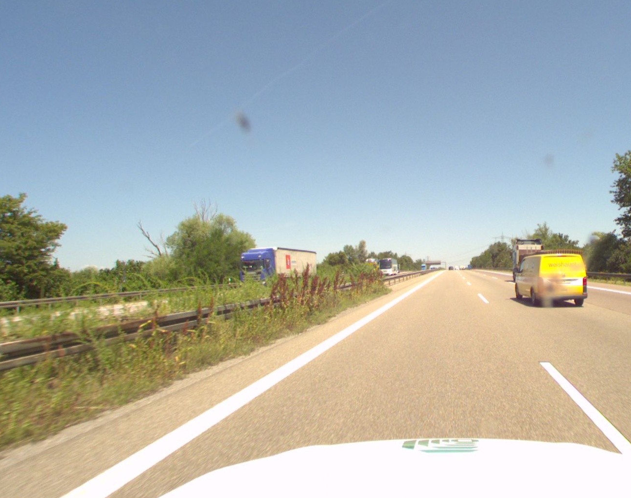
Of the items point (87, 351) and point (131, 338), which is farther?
point (131, 338)

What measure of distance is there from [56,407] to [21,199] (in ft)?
111

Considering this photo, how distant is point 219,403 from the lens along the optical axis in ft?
18.5

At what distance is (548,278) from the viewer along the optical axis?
14.3 meters

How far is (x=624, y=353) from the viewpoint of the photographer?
676cm

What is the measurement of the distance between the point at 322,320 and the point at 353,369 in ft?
21.9

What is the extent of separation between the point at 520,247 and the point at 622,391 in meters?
37.0

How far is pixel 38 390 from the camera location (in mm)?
5878

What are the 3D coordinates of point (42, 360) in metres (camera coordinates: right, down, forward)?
(-3.02, 1.29, 6.41)

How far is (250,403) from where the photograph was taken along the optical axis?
568 cm

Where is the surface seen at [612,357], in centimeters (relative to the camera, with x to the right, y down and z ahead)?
(472, 173, 661)

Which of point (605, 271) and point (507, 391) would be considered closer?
point (507, 391)

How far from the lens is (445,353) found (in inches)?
304

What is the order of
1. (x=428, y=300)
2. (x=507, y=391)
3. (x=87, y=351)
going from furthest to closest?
1. (x=428, y=300)
2. (x=87, y=351)
3. (x=507, y=391)

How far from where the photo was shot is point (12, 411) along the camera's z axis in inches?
204

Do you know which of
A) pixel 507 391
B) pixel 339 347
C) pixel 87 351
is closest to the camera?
pixel 507 391

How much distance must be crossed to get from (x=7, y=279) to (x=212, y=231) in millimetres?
24590

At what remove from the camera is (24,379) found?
6.46 meters

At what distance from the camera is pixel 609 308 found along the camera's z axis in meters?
13.8

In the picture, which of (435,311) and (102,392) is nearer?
(102,392)

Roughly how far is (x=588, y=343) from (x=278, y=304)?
299 inches

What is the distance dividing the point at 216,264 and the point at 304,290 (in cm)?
4306

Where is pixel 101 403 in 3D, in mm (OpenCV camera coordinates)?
(-2332, 1761, 6180)
